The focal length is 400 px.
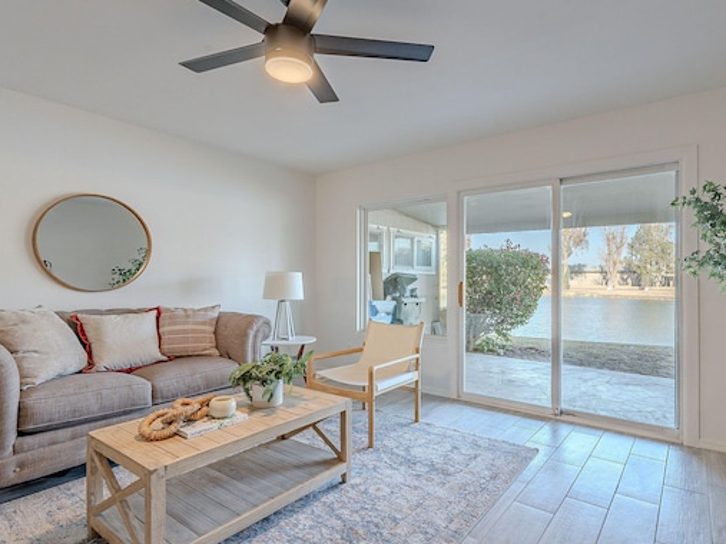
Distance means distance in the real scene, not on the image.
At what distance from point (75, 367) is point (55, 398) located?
0.42 m

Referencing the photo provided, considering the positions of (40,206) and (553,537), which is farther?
(40,206)

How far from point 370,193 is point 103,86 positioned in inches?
96.5

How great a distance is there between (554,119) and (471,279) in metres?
1.53

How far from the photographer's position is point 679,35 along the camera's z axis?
1963 millimetres

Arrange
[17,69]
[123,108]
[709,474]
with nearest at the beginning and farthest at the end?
[709,474], [17,69], [123,108]

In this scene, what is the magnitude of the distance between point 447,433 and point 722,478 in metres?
1.63

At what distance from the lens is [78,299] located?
3.30 metres

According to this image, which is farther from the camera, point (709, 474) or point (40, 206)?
point (40, 206)

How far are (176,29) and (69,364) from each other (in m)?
2.06

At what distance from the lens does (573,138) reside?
3077 millimetres

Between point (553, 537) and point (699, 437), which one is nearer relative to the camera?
point (553, 537)

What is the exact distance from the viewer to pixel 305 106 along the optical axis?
10.0 ft

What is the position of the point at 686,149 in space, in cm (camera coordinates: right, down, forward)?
(225, -85, 257)

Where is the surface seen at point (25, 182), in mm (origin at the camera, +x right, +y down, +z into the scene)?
(-2363, -629, 3049)

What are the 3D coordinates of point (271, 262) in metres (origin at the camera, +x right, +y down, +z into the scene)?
(-1.00, -0.10, 4.55)

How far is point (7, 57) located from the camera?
256 cm

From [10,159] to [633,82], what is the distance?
424cm

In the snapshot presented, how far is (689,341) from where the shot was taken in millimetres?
2539

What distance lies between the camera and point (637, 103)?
276 centimetres

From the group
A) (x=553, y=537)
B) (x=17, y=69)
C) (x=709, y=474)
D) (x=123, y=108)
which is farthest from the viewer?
(x=123, y=108)

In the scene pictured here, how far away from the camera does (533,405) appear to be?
3.28 metres

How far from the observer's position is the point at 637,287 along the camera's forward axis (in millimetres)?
2853
